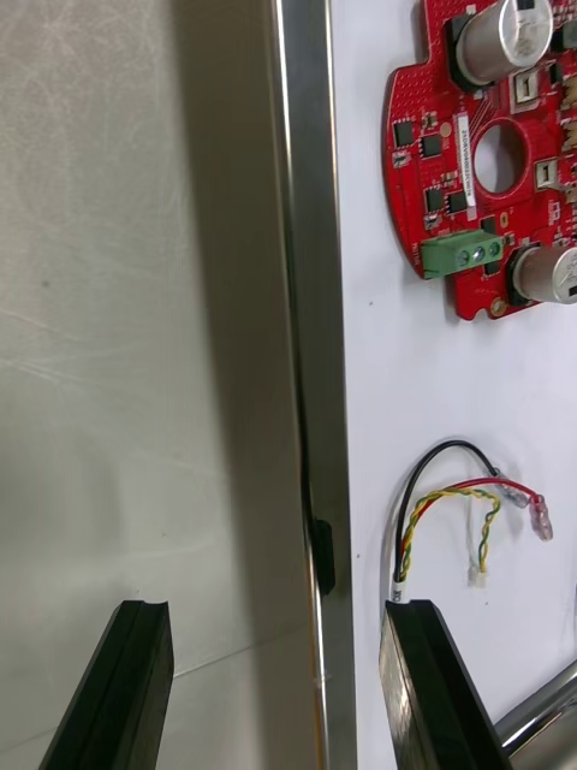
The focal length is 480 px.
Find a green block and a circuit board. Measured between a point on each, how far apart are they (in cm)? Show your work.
Green block: at (457, 253), depth ≈ 13.2 cm
Circuit board: at (426, 170), depth ≈ 13.3 cm
Difference in the image plane ≈ 2.5 cm
Depth difference = 13.3 − 13.2 = 0.1 cm
Total distance = √(difference in the image plane² + depth difference²) = √(2.5² + 0.1²) = 2.5 cm
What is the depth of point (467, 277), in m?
0.148
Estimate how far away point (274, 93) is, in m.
0.104
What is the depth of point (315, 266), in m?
0.119
